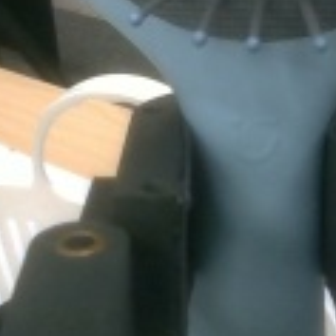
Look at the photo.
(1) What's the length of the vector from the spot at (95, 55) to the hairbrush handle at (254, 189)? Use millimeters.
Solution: roughly 1597 millimeters
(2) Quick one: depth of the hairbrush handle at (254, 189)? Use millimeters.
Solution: It's 89 millimeters away.
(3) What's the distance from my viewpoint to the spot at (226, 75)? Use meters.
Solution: Depth: 0.085 meters.
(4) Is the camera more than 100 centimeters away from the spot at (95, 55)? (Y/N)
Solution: Y
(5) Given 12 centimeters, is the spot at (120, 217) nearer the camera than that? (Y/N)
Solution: Y
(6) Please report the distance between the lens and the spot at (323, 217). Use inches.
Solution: Close to 3.6 inches.
